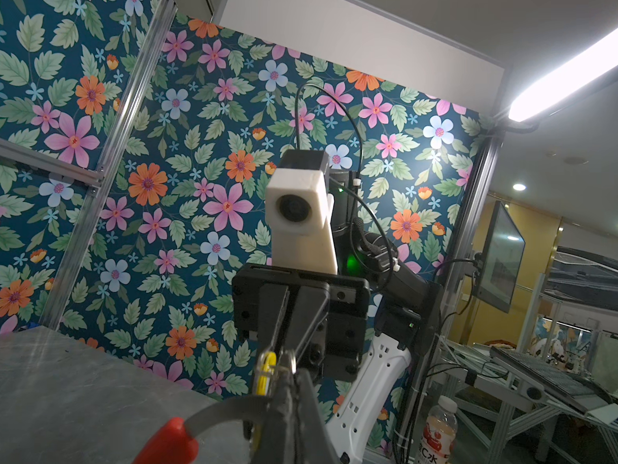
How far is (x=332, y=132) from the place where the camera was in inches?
30.31

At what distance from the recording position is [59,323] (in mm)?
715

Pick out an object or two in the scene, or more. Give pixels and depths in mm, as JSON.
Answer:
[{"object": "bottle", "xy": [440, 427], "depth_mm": 654}]

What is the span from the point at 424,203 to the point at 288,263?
0.654 meters

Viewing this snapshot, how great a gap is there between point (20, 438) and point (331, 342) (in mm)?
555

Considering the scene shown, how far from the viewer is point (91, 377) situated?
1.845ft

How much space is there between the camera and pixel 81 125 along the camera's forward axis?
64.3 cm

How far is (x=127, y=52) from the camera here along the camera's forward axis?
707mm

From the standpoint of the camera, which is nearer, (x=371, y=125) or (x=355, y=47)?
(x=371, y=125)

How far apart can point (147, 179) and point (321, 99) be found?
55.2 centimetres

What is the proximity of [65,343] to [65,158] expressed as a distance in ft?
1.424

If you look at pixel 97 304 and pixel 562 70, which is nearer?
pixel 562 70

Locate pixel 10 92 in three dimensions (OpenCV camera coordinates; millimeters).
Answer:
(-576, -252, 482)

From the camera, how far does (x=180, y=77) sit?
776 millimetres

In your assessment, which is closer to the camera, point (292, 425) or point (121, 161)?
point (292, 425)

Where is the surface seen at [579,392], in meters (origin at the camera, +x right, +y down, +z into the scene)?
(0.523, 0.290, 0.536)

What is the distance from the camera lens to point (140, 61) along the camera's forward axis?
2.465 ft

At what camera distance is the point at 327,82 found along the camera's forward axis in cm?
77.5
